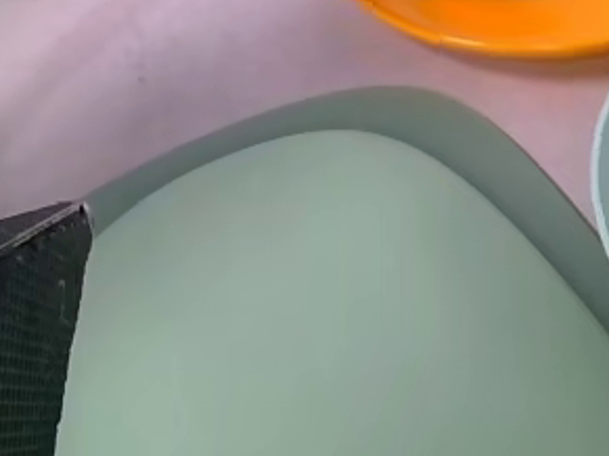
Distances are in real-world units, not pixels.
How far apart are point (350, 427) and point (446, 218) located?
0.243 feet

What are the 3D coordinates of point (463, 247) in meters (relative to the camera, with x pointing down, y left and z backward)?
(0.006, -0.050, -0.257)

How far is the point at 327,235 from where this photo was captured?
0.894 feet

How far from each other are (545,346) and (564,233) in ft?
0.130

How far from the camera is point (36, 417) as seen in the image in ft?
0.271

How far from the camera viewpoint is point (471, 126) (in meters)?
0.285

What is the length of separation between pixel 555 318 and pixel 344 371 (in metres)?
0.062

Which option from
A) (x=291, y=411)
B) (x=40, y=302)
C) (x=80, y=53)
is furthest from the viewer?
(x=80, y=53)

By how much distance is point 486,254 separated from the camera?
0.253 metres

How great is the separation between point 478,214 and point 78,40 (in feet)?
0.717

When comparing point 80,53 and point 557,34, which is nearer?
point 557,34

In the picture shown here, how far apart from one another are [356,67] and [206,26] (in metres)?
0.082

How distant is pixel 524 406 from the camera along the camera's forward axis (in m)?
0.223

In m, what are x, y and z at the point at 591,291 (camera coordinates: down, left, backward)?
(0.018, -0.083, -0.239)

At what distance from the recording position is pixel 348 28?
33.2 cm

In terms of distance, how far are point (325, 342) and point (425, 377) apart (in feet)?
0.106

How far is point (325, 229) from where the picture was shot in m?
0.274

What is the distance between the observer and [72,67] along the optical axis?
37.0 cm

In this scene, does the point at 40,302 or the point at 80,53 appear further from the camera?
the point at 80,53

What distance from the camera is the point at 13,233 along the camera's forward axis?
0.275 ft

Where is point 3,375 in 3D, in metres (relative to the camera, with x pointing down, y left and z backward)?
(0.013, 0.027, -0.074)

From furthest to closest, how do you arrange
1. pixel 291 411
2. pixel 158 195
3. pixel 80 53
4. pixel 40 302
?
1. pixel 80 53
2. pixel 158 195
3. pixel 291 411
4. pixel 40 302
